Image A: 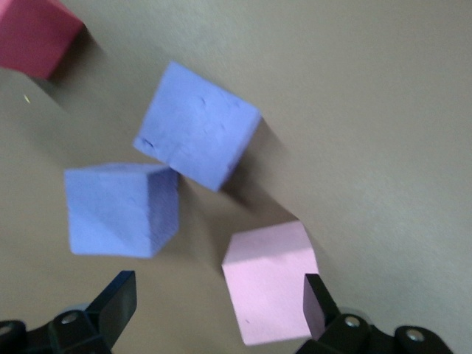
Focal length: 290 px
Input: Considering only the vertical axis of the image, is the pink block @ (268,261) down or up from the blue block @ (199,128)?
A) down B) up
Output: A) down
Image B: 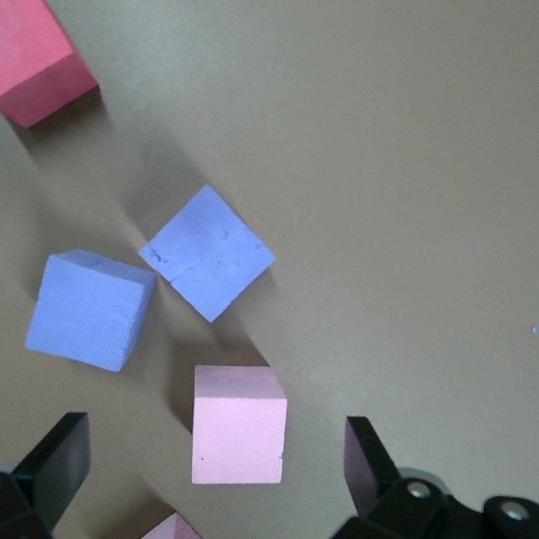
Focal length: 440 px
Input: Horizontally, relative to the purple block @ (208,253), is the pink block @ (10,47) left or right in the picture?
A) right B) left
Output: B) left
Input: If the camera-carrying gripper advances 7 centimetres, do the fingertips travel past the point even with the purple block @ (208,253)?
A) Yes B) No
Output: B) No
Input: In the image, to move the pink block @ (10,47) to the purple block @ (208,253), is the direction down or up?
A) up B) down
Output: B) down
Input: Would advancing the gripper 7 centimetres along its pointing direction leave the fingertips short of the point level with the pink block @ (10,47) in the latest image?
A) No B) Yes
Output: B) Yes
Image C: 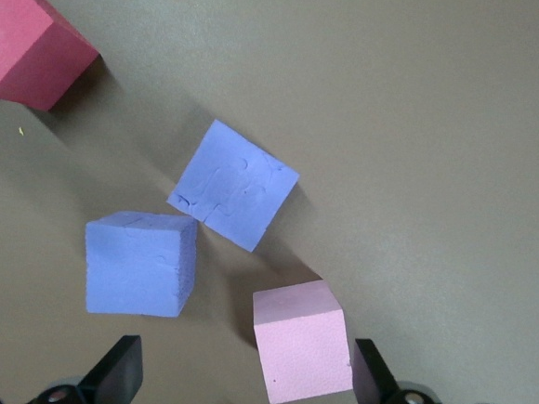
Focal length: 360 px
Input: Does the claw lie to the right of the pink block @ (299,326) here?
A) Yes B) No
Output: B) No
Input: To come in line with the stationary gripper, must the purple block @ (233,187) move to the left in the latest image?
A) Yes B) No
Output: B) No
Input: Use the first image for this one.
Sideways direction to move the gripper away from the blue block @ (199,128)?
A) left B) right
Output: B) right
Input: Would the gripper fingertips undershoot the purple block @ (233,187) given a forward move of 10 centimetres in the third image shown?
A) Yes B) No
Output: B) No
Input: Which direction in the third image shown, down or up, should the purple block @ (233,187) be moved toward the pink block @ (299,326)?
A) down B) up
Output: A) down
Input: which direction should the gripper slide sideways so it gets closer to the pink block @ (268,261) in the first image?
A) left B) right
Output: B) right
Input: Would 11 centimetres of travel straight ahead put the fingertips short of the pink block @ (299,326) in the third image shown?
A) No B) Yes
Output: A) No
